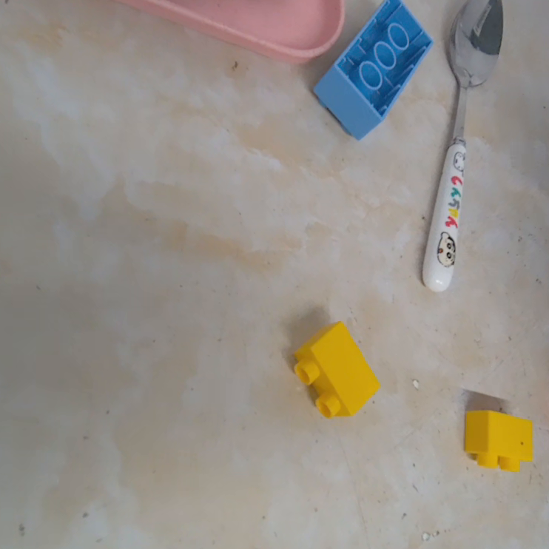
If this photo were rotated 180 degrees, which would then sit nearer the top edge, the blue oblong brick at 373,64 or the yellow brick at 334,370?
the yellow brick
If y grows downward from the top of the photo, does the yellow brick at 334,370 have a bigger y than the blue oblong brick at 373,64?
yes
